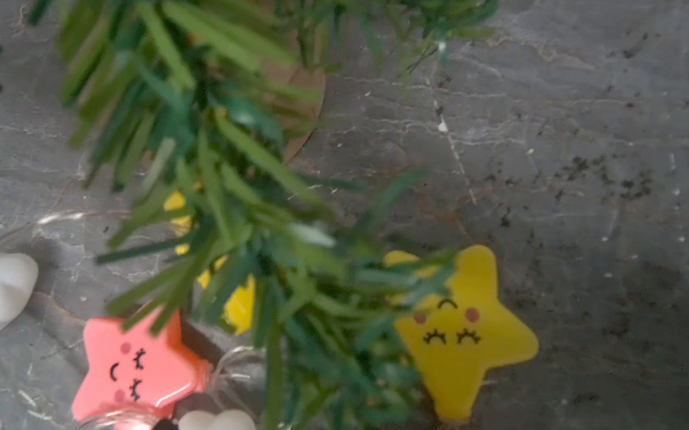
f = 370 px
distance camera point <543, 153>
17.6 centimetres.
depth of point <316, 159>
17.5 centimetres.
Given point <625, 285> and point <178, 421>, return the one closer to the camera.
Point <178, 421>.
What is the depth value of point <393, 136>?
17.8 centimetres.
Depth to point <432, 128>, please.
17.9 centimetres.
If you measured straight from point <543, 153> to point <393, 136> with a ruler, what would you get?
6.1 centimetres.
